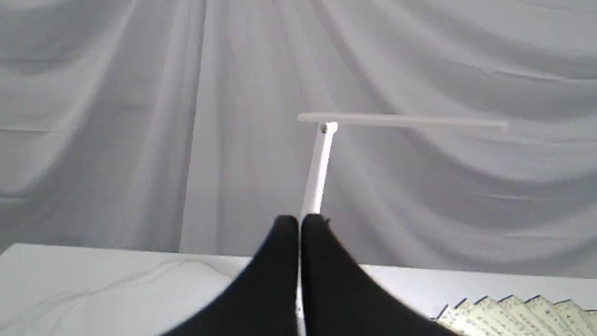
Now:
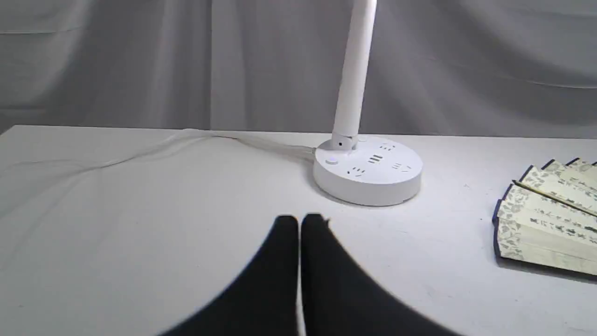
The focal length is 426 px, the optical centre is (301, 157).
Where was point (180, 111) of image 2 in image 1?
[156, 207]
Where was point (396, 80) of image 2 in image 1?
[354, 189]
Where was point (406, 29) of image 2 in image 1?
[364, 147]
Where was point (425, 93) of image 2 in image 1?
[380, 201]
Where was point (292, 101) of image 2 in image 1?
[260, 203]
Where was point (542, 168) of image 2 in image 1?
[455, 307]
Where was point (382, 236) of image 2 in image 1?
out of view
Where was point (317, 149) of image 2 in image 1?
hidden
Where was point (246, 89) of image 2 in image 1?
[220, 191]
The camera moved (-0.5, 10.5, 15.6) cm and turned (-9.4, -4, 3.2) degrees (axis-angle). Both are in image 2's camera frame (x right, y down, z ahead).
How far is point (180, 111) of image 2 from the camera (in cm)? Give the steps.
Match in image 1: (156, 207)
Lens distortion: small
With the camera's turn undone = (156, 207) rotated by (9.4, 4, -3.2) degrees = (190, 144)
Shift in y = 144 - 111 = 33 px
Pixels from centre = 144 - 157 = -13 px
Depth = (focal length · move down - pixels from centre · move ahead) / shift = (426 · 10.5 - (-13) · 15.6) / 33 = (4473 - (-202.8)) / 33 = 4675.8 / 33 = 141.7 cm
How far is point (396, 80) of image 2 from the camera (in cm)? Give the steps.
Match in image 1: (354, 189)
Lens distortion: small
With the camera's turn undone = (354, 189) rotated by (9.4, 4, -3.2) degrees = (384, 115)
Shift in y = 115 - 80 = 35 px
Pixels from centre = 115 - 157 = -42 px
Depth = (focal length · move down - pixels from centre · move ahead) / shift = (426 · 10.5 - (-42) · 15.6) / 35 = (4473 - (-655.2)) / 35 = 5128.2 / 35 = 146.5 cm
